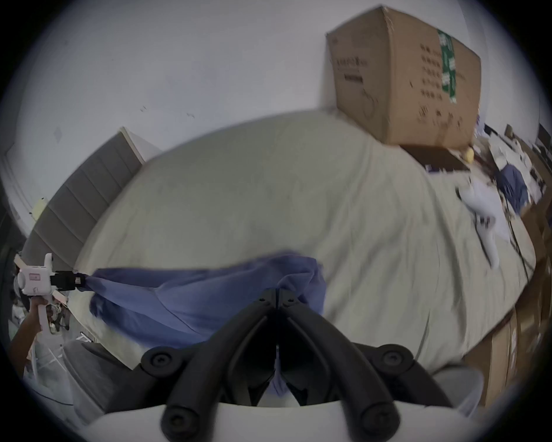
- Estimate the distance from the camera to pixel 377,269. Use a full sentence.
- Relative to the camera, pixel 377,269 sits at a depth of 8.8 in.
- What's the depth of pixel 387,287 in this frame? Use a full sentence.
- The distance from the camera to pixel 387,287 is 7.9 in.
- Okay, pixel 274,75 versus pixel 229,253: which one's closer to the camera? Use a full sentence.
- Of pixel 274,75 and pixel 229,253, the camera is closer to pixel 229,253.
- Given pixel 398,115 and pixel 360,230, return the one closer to the camera. Use a full sentence.
- Looking at pixel 398,115 and pixel 360,230, what sits nearer the lens is pixel 360,230.
- What's the camera depth reading for pixel 352,245? Use a full sentence.
- In this image, the depth of pixel 352,245 is roughly 10.3 in.
